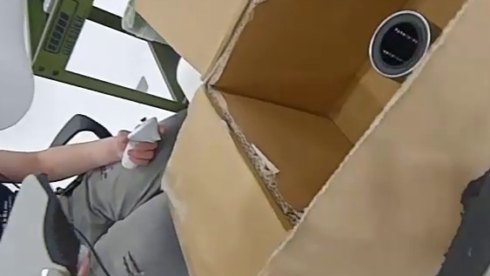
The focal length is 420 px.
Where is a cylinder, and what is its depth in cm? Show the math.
Position in the image: (403, 39)
Edges: (380, 73), (420, 14)
Size in the image = sqrt((420 - 380)^2 + (73 - 14)^2) = 71 px
Physical size ≈ 5.1 cm
Distance = focal length * physical size / size in the image = 420 * 5.1 / 71 = 30.2 cm
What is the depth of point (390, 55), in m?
0.316
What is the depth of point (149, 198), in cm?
87.9
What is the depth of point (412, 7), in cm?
38.4
